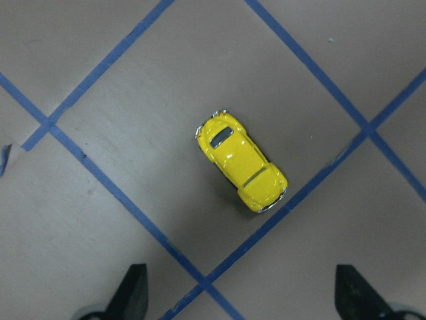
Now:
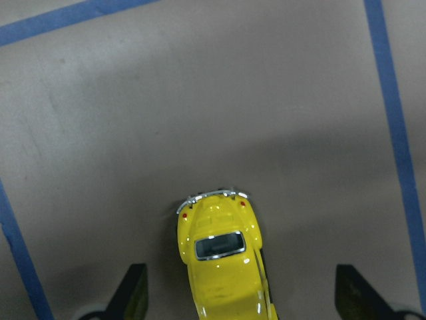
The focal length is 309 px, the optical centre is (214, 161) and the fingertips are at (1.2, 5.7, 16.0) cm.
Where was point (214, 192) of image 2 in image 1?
[209, 119]
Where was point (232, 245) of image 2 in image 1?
[226, 133]
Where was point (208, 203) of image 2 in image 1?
[207, 123]
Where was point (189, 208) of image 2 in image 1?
[200, 132]
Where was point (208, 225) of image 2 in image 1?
[211, 132]
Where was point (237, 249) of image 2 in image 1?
[229, 133]
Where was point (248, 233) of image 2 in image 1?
[232, 125]
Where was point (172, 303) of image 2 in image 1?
[216, 190]
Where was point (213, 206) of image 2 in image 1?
[210, 123]
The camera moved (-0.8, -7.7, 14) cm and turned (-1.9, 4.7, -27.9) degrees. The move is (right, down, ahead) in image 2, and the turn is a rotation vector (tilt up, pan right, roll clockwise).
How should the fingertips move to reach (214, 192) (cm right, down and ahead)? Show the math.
Match in image 1: (209, 119)
Lens distortion: small
With the camera's turn undone = (209, 119) rotated by (1.9, -4.7, 27.9) degrees = (207, 105)
Parallax in y = 105 − 192 = -87 px
Pixels from centre = 105 − 161 = -56 px
Depth = (focal length × move down − pixels from centre × move ahead) / parallax = (309 × (-7.7) − (-56) × 14) / (-87) = (-2379.3 − (-784)) / (-87) = -1595.3 / (-87) = 18.3 cm
Right of the camera = (x − centre x) × depth / focal length = (214 − 214) × 18.3 / 309 = 0.0 cm
Down from the camera = (y − centre y) × depth / focal length = (192 − 161) × 18.3 / 309 = 1.8 cm
From the fingertips = (right, down, depth) − fingertips = (0.0, 1.8, 18.3) − (1.2, 5.7, 16.0) = (-1.2, -3.9, 2.3) cm
Is that point where the fingertips would close? no
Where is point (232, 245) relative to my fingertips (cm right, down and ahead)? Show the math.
Match in image 1: (226, 133)
Lens distortion: small
With the camera's turn undone = (226, 133) rotated by (1.9, -4.7, 27.9) degrees = (216, 126)
Parallax in y = 126 − 245 = -119 px
Pixels from centre = 126 − 161 = -35 px
Depth = (focal length × move down − pixels from centre × move ahead) / parallax = (309 × (-7.7) − (-35) × 14) / (-119) = (-2379.3 − (-490)) / (-119) = -1889.3 / (-119) = 15.9 cm
Right of the camera = (x − centre x) × depth / focal length = (232 − 214) × 15.9 / 309 = 0.9 cm
Down from the camera = (y − centre y) × depth / focal length = (245 − 161) × 15.9 / 309 = 4.3 cm
From the fingertips = (right, down, depth) − fingertips = (0.9, 4.3, 15.9) − (1.2, 5.7, 16.0) = (-0.3, -1.4, -0.1) cm
Is that point where the fingertips would close? maybe
